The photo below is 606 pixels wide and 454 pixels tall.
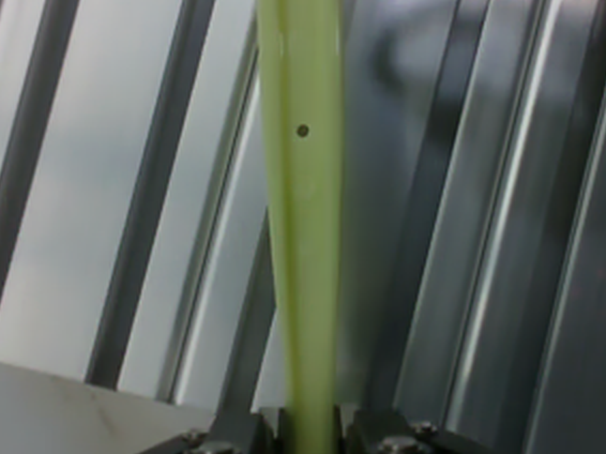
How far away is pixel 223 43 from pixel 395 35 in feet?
0.17

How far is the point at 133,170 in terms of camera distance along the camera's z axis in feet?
0.94

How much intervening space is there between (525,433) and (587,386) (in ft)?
0.07

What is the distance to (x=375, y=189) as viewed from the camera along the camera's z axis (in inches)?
11.16

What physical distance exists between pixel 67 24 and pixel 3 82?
0.03m

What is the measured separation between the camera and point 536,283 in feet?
0.92

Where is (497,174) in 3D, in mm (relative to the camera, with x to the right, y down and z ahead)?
(57, -15, 282)

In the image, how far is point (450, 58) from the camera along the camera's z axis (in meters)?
0.28

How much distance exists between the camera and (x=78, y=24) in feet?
0.95

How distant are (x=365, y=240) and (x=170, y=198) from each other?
0.06 meters

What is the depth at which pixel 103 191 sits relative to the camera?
28.8cm

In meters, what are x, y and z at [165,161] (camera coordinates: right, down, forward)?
(-0.041, -0.020, 0.289)

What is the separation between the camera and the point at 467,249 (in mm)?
282

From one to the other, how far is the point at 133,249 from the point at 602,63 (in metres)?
0.15

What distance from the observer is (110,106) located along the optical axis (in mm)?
288

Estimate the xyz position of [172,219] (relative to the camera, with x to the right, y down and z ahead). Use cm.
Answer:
(-3.9, -0.2, 28.8)

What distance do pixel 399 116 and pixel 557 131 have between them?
46 mm

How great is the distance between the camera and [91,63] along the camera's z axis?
28.8 cm
